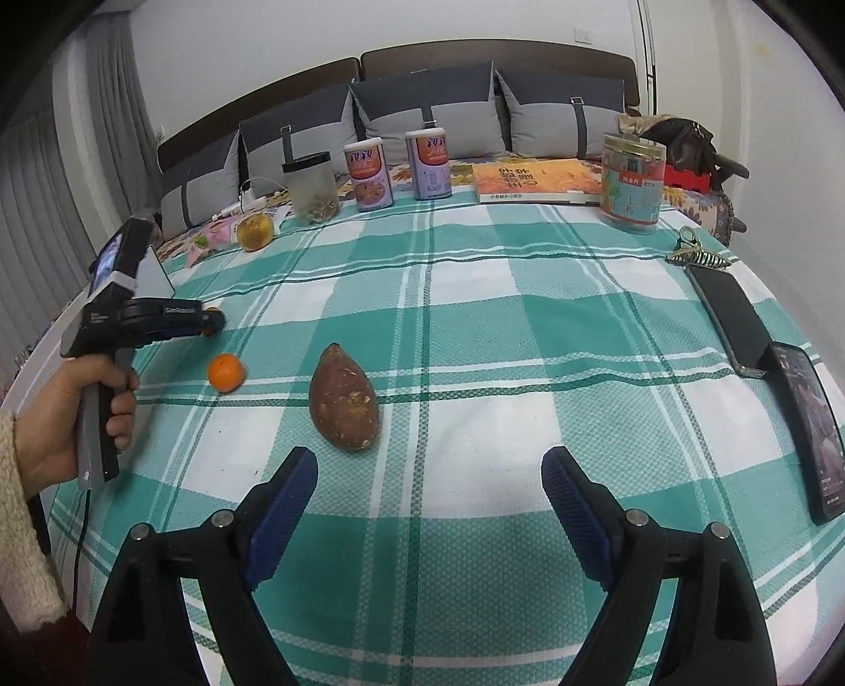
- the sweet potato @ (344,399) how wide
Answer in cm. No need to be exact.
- 4 cm.
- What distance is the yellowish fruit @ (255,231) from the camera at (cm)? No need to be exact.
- 44 cm.
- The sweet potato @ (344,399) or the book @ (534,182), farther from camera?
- The book.
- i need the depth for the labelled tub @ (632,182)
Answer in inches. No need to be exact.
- 12 in.
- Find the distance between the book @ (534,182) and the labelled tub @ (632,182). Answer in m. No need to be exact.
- 0.17 m.
